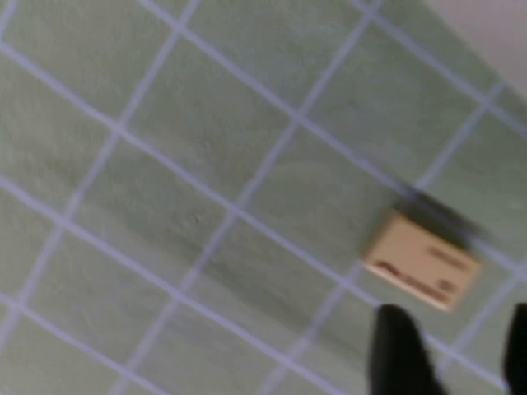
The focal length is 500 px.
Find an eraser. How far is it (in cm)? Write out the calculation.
Position in the image: (422, 261)
Edges: (375, 236), (466, 290)
Size in pixels = sqrt((466 - 375)**2 + (290 - 236)**2) = 106 px
True size ~ 3.9 cm
Distance = focal length * true size / size in pixels = 500 * 3.9 / 106 = 18.4 cm
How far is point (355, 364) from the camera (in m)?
0.200
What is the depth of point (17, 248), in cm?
19.5
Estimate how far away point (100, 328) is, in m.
0.202
